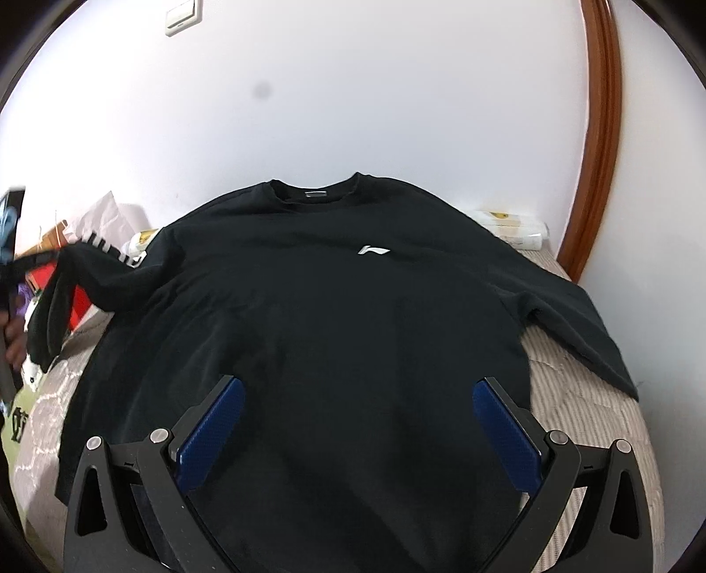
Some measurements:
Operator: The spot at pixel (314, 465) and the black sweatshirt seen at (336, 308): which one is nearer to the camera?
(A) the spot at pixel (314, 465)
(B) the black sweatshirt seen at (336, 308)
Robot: A
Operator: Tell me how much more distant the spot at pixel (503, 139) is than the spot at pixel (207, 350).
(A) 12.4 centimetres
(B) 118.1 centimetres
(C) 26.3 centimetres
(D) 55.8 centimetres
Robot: A
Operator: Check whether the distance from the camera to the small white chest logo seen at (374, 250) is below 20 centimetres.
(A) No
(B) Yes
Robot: A
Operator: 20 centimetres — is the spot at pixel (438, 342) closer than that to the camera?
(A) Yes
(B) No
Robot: B
